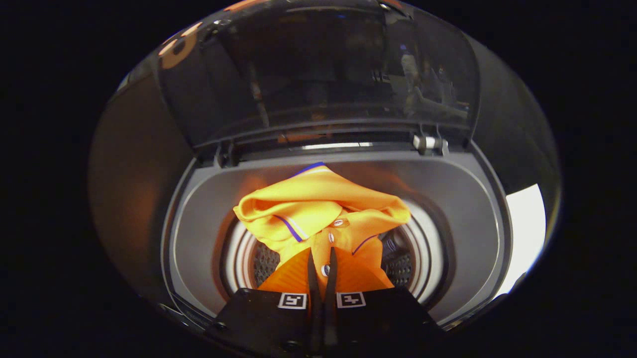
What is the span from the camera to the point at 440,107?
0.490 feet

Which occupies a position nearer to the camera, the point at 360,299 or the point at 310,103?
the point at 360,299

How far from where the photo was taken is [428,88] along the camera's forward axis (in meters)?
0.131

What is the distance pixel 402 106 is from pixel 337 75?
0.090 metres

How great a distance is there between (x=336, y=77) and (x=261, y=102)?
95 mm

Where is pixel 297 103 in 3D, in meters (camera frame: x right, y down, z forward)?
(-0.030, -0.104, 0.164)

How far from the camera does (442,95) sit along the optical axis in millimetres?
133

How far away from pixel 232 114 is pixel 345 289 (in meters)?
0.242

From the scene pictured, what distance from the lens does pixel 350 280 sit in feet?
0.266

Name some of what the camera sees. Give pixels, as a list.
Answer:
- orange shirt [319,208]
- lid [319,70]
- open washer [209,219]

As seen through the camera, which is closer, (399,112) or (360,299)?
(360,299)

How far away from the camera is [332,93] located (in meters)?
0.154

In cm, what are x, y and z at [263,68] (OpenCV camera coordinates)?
(-6.6, -14.2, 12.1)

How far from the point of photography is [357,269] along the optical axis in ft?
0.312

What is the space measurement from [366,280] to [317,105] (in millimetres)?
198

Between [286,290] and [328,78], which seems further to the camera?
[328,78]

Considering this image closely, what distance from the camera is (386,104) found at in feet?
0.525

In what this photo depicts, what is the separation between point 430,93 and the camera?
0.446 feet
